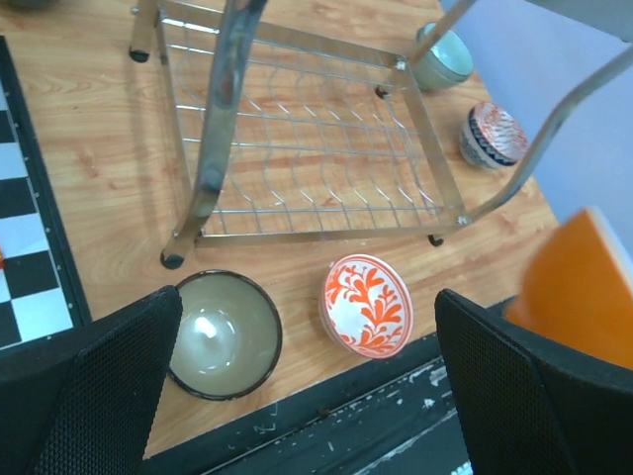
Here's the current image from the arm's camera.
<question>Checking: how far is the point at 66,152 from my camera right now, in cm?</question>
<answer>roughly 41.9 cm</answer>
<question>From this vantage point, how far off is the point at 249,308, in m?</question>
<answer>roughly 0.405 m</answer>
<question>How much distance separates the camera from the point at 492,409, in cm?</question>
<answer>roughly 10.2 cm</answer>
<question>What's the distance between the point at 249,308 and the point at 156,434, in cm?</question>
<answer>roughly 13.4 cm</answer>
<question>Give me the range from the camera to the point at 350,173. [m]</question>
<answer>roughly 0.602 m</answer>
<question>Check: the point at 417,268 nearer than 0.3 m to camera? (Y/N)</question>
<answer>N</answer>
